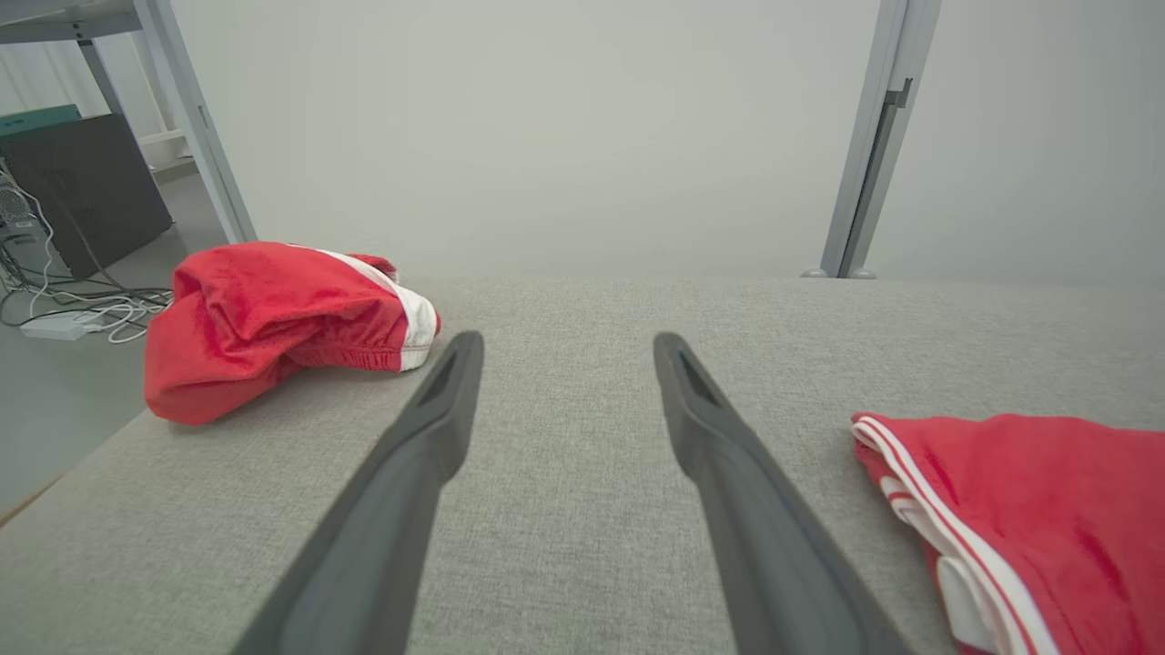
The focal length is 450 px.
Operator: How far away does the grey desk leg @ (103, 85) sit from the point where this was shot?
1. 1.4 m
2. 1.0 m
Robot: 1. 1.4 m
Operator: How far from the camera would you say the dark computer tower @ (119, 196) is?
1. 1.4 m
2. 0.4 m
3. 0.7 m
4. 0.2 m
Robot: 1. 1.4 m
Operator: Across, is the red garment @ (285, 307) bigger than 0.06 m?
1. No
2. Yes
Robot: 2. Yes
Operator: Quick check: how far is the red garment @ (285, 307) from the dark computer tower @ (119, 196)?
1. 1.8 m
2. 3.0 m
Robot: 1. 1.8 m
